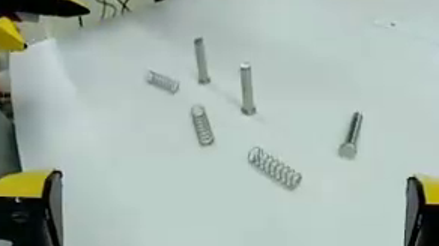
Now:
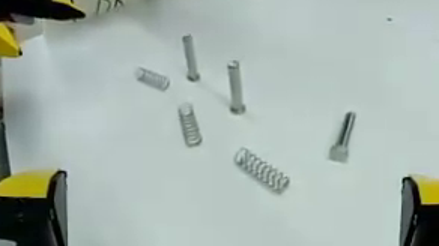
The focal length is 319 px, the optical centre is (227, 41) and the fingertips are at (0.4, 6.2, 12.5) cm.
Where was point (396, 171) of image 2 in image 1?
[401, 170]
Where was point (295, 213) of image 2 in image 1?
[304, 211]
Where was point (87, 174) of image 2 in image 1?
[99, 174]
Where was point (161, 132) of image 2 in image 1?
[172, 133]
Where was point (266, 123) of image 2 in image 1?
[277, 124]
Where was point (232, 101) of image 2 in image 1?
[243, 102]
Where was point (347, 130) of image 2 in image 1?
[355, 129]
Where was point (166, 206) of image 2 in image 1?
[179, 204]
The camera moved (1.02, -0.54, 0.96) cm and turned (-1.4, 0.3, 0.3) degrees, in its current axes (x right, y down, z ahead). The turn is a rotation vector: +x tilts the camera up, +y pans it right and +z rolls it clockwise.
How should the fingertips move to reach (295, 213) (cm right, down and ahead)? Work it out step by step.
Same point in image 1: (304, 211)
Lens distortion: too large to triangulate
Depth ≈ 21.0 cm
Right of the camera ≈ 5.1 cm
Down from the camera ≈ 12.9 cm
From the fingertips = (right, down, depth) − fingertips = (5.1, 12.9, 21.0) − (0.4, 6.2, 12.5) = (4.7, 6.7, 8.5) cm
Would closing now pinch that exact spot? no
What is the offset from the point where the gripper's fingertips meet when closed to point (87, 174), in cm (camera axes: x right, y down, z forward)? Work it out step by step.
Same point in image 1: (99, 174)
Lens distortion: too large to triangulate
Depth ≈ 25.8 cm
Right of the camera ≈ -13.0 cm
Down from the camera ≈ 12.5 cm
From the fingertips = (right, down, depth) − fingertips = (-13.0, 12.5, 25.8) − (0.4, 6.2, 12.5) = (-13.4, 6.3, 13.3) cm
Would closing now pinch that exact spot? no
